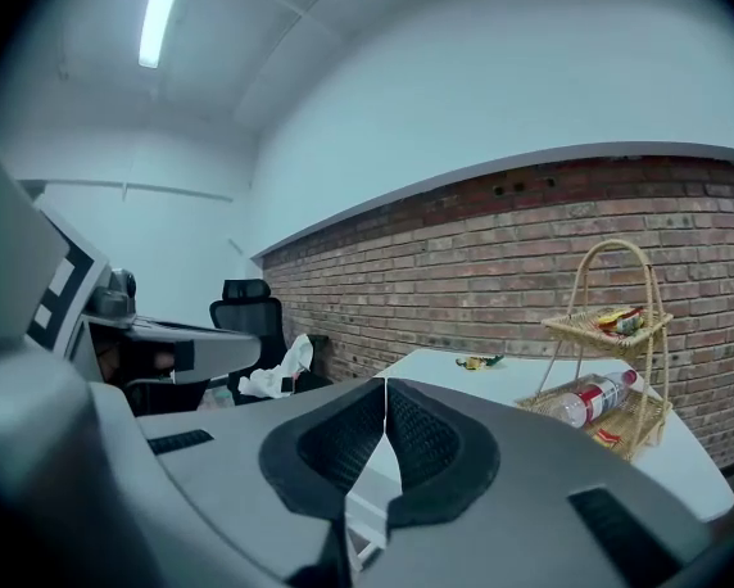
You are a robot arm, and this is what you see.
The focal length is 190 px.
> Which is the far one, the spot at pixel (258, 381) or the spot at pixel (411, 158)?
spot at pixel (258, 381)
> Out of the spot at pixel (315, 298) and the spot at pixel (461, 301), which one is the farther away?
spot at pixel (315, 298)
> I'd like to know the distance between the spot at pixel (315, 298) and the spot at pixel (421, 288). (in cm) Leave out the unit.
81.5
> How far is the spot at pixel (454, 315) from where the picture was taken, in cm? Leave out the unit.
71.0
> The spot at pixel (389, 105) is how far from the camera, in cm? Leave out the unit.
68.8
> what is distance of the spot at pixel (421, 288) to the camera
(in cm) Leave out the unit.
80.2
